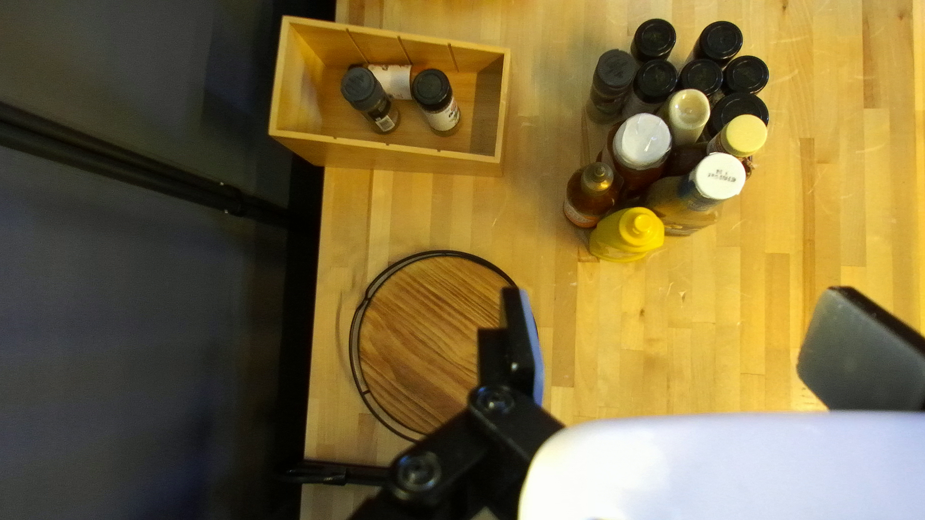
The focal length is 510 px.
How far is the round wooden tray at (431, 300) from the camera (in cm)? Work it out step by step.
Actual size ~ 24.0 cm
Opposite edges: (384, 424), (454, 251)
Size in pixels = sqrt((454 - 384)**2 + (424 - 251)**2) = 187 px
Depth = focal length * actual size / size in pixels = 510 * 24.0 / 187 = 65.5 cm
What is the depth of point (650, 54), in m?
0.56
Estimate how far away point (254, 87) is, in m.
0.82
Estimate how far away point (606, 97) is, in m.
0.58
